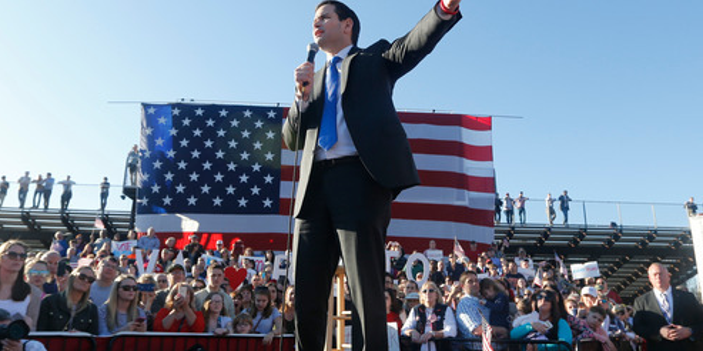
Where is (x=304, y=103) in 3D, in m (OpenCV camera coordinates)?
(-0.19, -0.29, 2.21)

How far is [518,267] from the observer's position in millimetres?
14149

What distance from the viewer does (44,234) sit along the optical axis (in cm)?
1926

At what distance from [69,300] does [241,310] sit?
259 cm

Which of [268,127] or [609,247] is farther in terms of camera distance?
[609,247]

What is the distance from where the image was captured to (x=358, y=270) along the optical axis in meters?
1.90

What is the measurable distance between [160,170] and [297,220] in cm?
1484

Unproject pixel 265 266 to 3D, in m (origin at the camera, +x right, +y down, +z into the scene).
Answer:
(-1.90, 2.01, 12.34)

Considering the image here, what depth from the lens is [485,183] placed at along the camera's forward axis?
17.5 m

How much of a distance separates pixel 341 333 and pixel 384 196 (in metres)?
2.81

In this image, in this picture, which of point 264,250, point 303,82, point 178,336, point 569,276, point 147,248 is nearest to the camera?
point 303,82

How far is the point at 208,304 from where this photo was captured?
19.9ft

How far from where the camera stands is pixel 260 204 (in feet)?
52.5

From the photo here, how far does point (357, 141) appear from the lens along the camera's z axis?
1.97 m

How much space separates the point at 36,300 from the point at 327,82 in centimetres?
373

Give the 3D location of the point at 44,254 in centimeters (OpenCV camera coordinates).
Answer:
(-328, 85, 592)

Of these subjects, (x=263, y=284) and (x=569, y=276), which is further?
(x=569, y=276)

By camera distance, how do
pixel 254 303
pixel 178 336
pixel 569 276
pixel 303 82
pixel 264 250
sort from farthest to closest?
1. pixel 569 276
2. pixel 264 250
3. pixel 254 303
4. pixel 178 336
5. pixel 303 82

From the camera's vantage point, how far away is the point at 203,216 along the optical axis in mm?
15627

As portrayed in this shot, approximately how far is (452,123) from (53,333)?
15.1 metres

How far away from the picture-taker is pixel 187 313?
558 cm

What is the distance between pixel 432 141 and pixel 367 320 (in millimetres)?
15851

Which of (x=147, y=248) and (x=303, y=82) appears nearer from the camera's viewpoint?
(x=303, y=82)
